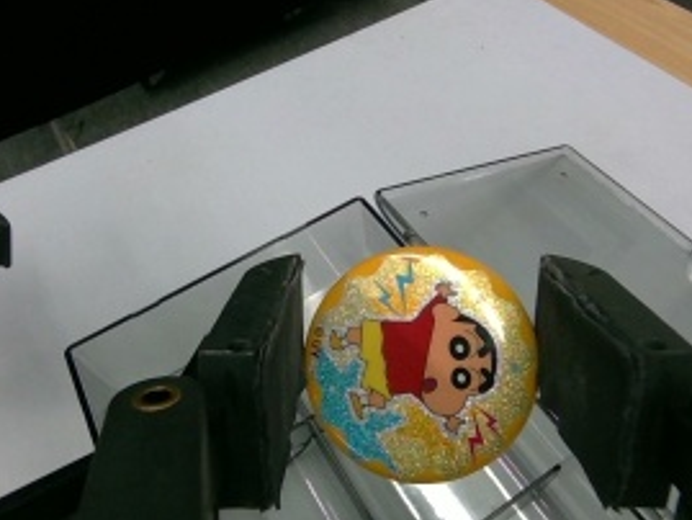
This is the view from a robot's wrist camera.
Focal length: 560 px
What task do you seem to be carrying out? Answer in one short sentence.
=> I seem to be moving a round cartoon badge into or out of a clear container.
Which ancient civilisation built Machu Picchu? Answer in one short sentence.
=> The Inca built Machu Picchu.
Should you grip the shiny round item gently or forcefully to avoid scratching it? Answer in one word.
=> Gently
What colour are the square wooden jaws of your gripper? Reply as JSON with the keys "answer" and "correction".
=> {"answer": "black", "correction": "The jaws don't look wooden; they are dark, with a smooth, worn covering."}
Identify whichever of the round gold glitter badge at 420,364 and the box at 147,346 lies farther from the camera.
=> box
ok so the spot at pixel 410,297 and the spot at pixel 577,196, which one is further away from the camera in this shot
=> spot at pixel 577,196
